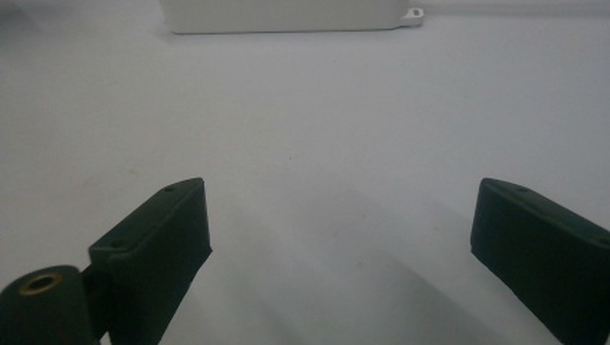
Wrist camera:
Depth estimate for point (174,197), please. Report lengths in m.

0.078 meters

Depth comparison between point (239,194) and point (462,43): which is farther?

Point (462,43)

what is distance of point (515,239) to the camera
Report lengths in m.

0.076 meters

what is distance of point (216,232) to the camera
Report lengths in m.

0.136 meters

